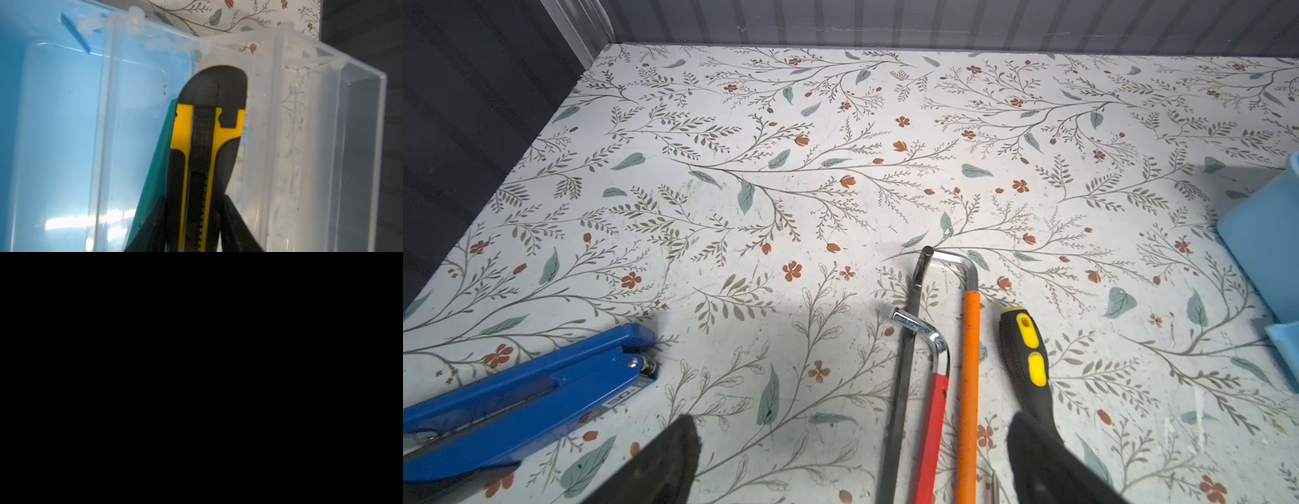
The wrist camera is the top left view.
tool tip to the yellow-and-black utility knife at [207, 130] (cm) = 5.4
